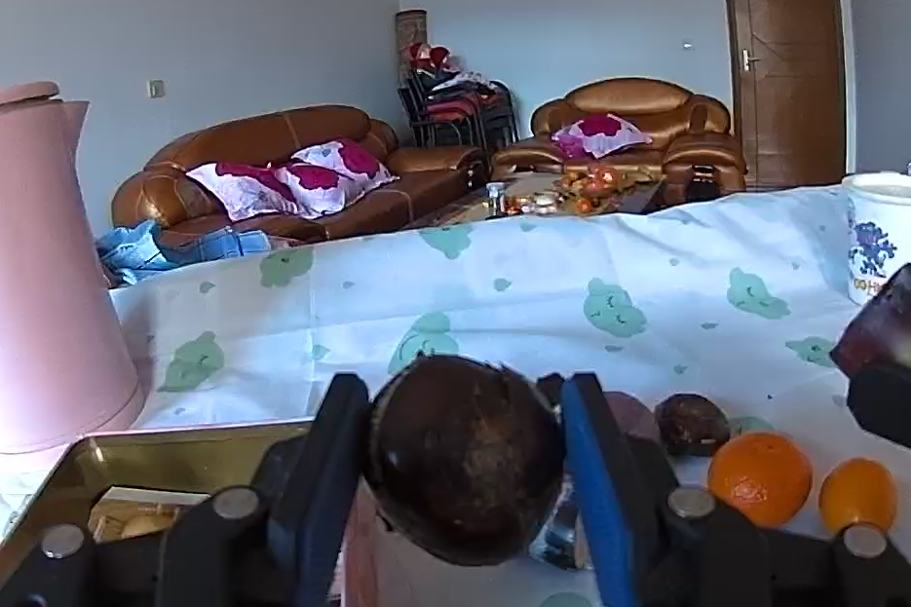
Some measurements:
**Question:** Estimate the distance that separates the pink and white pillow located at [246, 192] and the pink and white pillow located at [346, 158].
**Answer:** 83.4 cm

